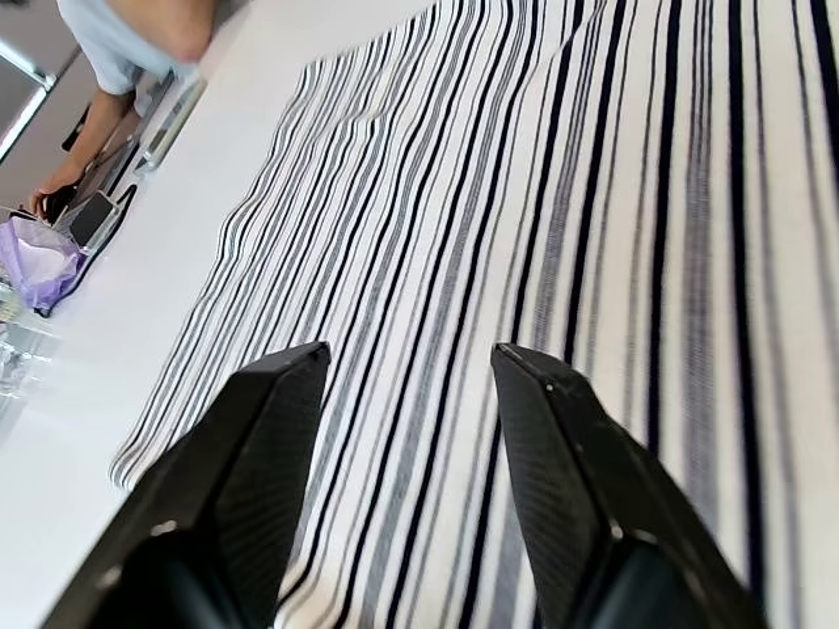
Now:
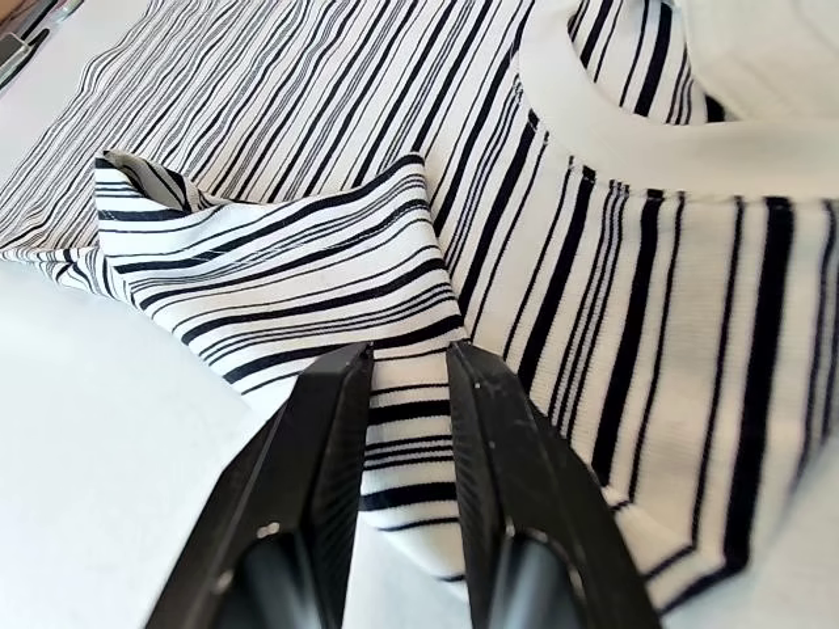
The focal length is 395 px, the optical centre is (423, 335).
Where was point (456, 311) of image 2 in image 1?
moved
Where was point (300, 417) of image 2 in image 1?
on the gripper
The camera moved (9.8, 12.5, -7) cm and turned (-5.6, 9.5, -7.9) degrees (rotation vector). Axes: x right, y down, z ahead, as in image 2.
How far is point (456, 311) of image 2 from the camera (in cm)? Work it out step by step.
In image 1: it moved, so can't triangulate
Depth ~ 11.3 cm
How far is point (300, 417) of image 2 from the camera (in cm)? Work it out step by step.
In image 1: it moves with the camera, so can't triangulate
Depth ~ 6.7 cm
